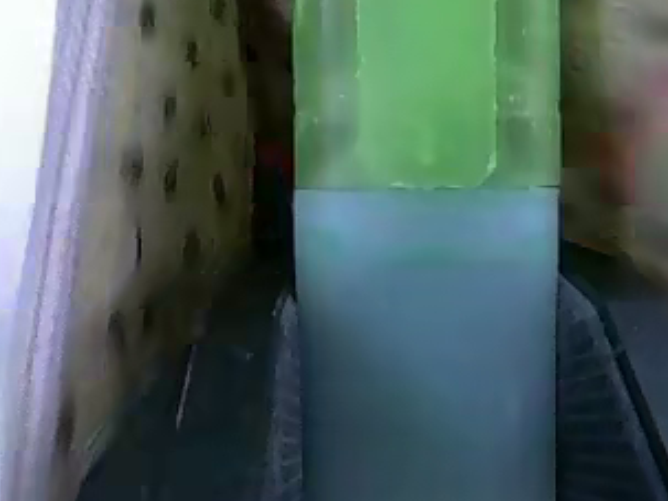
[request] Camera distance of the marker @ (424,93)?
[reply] 79 mm
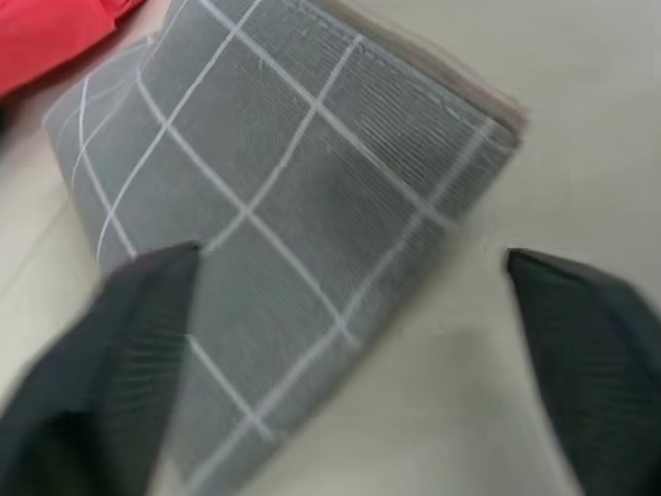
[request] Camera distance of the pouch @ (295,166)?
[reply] 129 mm
